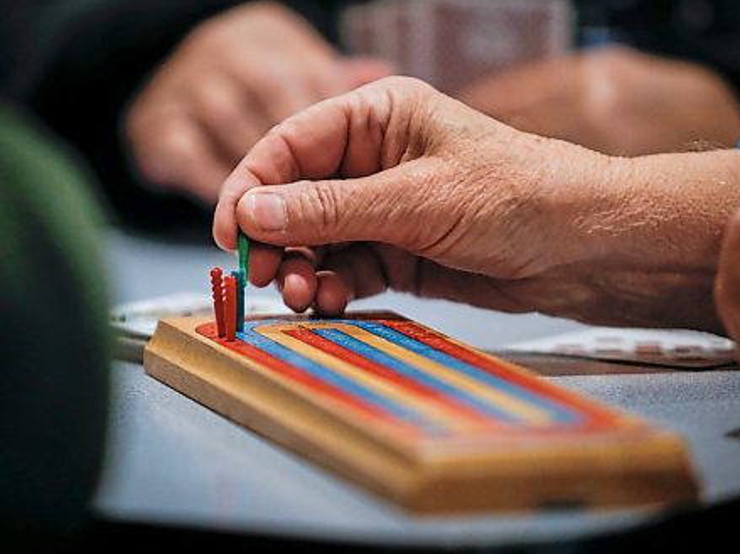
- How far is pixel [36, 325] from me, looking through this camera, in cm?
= 59.3
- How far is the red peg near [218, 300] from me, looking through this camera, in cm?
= 77.6
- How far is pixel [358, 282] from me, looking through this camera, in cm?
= 88.0
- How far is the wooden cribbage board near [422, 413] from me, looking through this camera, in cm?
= 64.2
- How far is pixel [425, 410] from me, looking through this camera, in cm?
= 64.5
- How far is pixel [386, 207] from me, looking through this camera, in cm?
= 82.5
